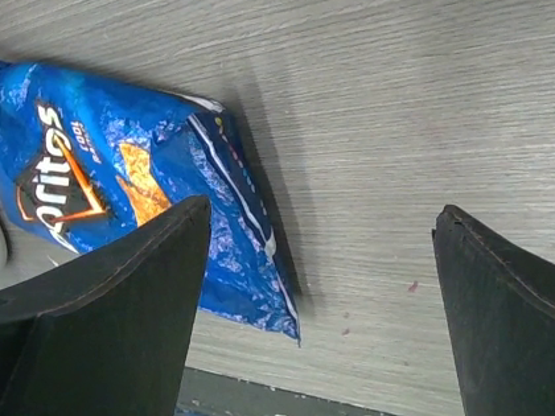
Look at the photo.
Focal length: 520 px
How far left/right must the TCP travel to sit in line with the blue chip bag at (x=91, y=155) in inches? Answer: 6.9 inches left
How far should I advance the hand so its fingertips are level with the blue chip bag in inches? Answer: 6.4 inches
